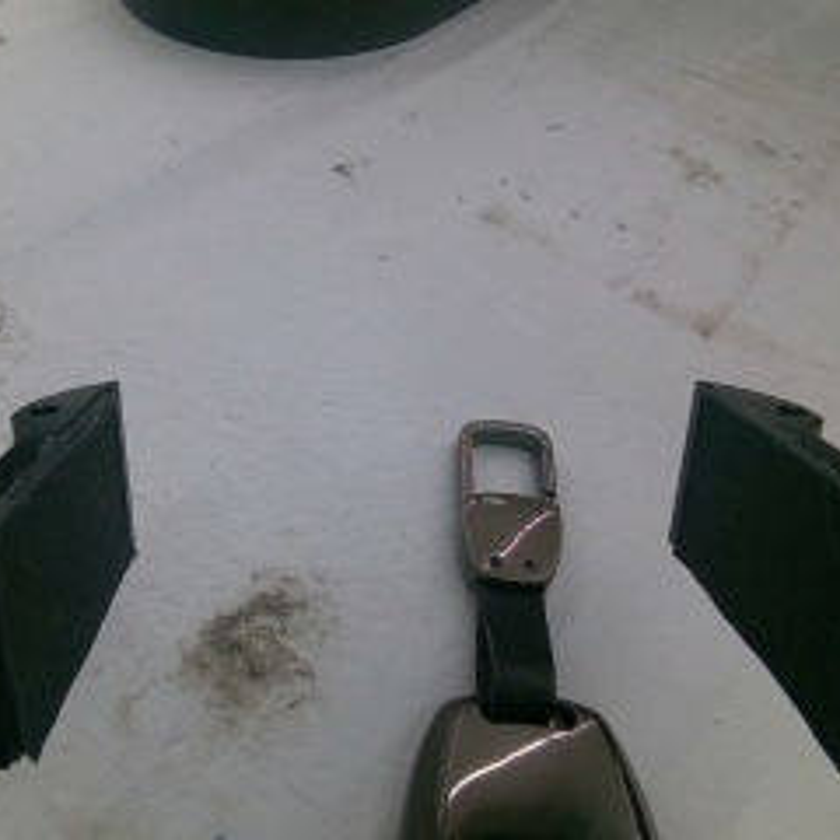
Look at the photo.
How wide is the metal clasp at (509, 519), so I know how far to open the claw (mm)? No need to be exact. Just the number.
20
